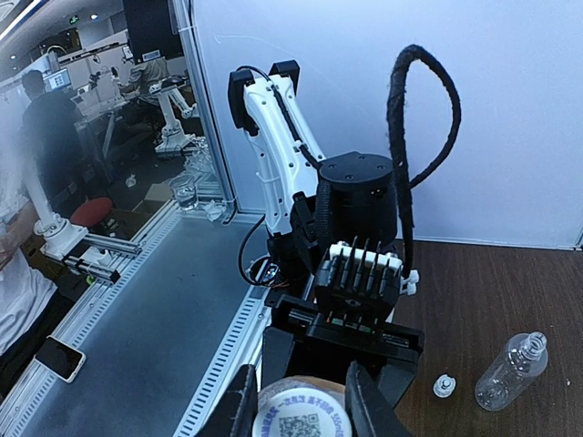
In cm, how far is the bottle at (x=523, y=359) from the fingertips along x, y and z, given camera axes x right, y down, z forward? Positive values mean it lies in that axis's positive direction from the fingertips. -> (28.2, 12.3, 19.3)
